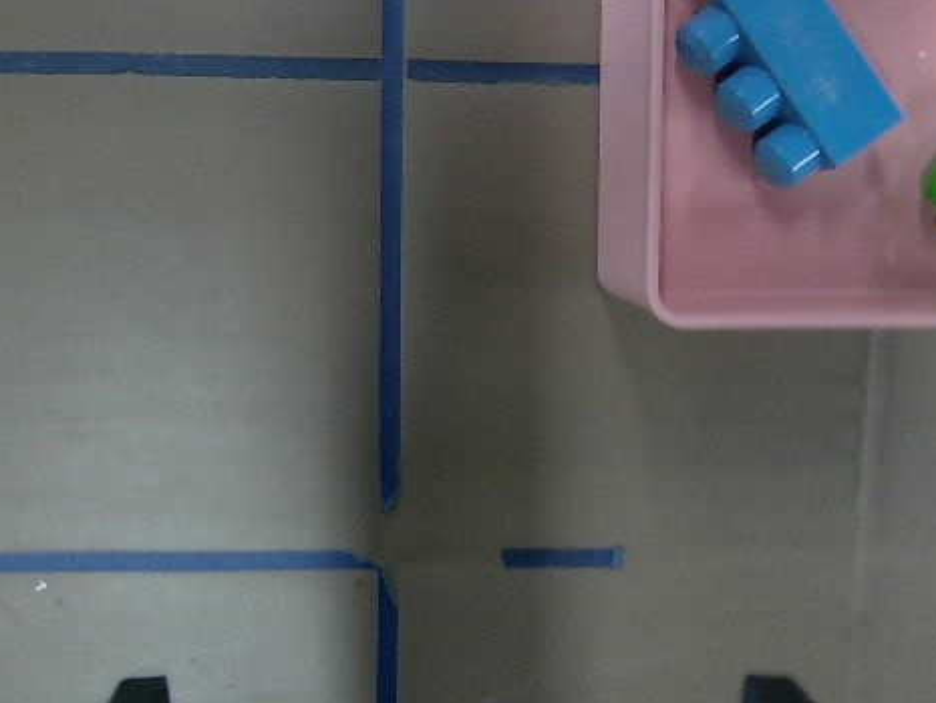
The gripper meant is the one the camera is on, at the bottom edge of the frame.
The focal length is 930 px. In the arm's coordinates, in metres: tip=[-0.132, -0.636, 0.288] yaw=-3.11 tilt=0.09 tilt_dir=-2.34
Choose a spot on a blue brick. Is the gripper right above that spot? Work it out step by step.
Blue brick: at (771, 21)
Where the gripper would land: (383, 442)
Error right in the picture ≈ 0.172 m
Error up in the picture ≈ 0.187 m
Picture right, in the arm's axes = (cos(yaw), sin(yaw)) = (cos(-3.11), sin(-3.11)) = (-1.000, -0.032)
Picture up, in the arm's axes = (-sin(yaw), cos(yaw)) = (0.032, -1.000)
Move = error right × picture right + error up × picture up = 0.172 × (-1.000, -0.032) + 0.187 × (0.032, -1.000) = (-0.166, -0.193) m
New position = tip + move = (-0.132, -0.636) + (-0.166, -0.193) = (-0.298, -0.829) m
Distance to move = √((-0.166)² + (-0.193)²) = 0.255 m
Lined up (within 0.02 m)? 0.255 ≥ 0.02, so no
